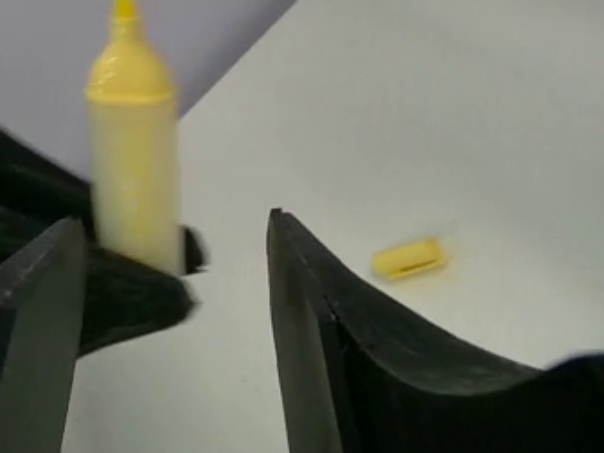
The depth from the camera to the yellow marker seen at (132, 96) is 7 inches.
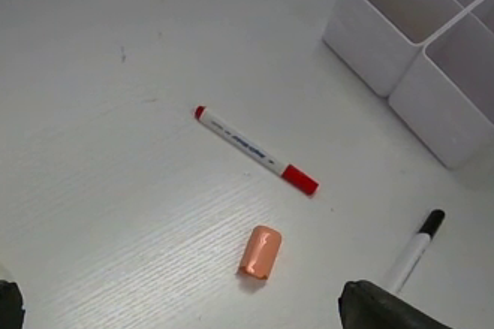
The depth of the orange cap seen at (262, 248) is 17 inches.
